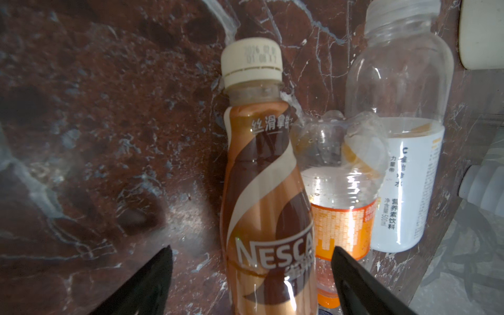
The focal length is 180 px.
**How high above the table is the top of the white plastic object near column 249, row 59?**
1.3 inches

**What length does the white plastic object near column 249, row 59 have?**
1.2 inches

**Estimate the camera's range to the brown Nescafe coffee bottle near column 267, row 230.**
3.3 inches

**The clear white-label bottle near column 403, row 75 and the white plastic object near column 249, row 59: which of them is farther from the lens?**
The clear white-label bottle

